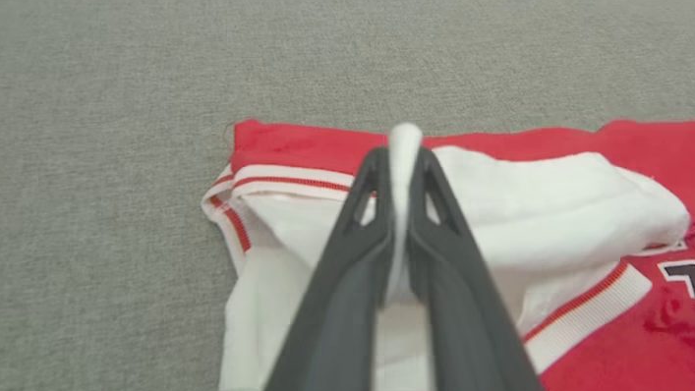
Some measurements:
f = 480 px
Question: Give me the depth of the point at (680, 301). Reply in plain English.
Answer: It's roughly 17.9 cm from the lens.

Question: At what distance from the camera does the point at (279, 20) appear? Reply in plain English.
Answer: 29.8 cm.

Question: What's the 3D distance the point at (466, 32) to the point at (80, 172)? Reply in plain English.
Answer: I get 23.0 cm.

Question: From the camera's point of view, is the point at (80, 172) or the point at (466, 32) farther away? Reply in plain English.
Answer: That would be the point at (466, 32).

Question: Estimate how far from the lens the point at (168, 338) is. Reply in plain English.
Answer: I'd say 17.9 cm.

Question: Which is at a greater distance from the camera, the point at (489, 111) or the point at (455, 33)? Reply in plain English.
Answer: I think the point at (455, 33).

